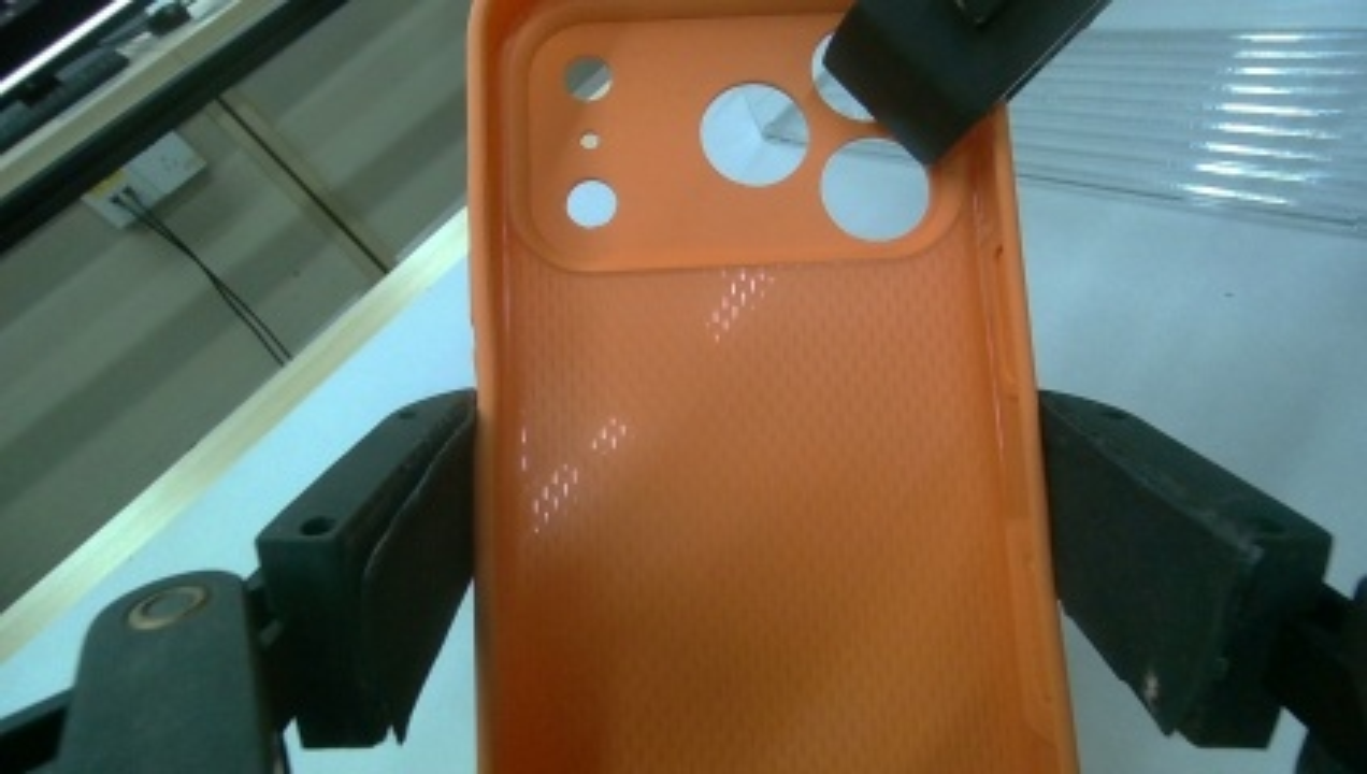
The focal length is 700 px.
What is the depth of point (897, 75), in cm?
9.6
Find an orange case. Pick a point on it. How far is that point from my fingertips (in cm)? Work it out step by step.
Where the fingertips would meet: at (744, 433), depth ≈ 11.4 cm
Orange case: at (765, 588), depth ≈ 9.0 cm
Forward = object depth − fingertip depth = 9.0 − 11.4 = -2.4 cm
Right of the fingertips ≈ 0.1 cm
Down from the fingertips ≈ 1.8 cm
Straight-line distance = √(forward² + right² + down²) = √((-2.4)² + 0.1² + 1.8²) = 3.0 cm
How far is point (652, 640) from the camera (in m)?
0.09
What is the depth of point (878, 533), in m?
0.09
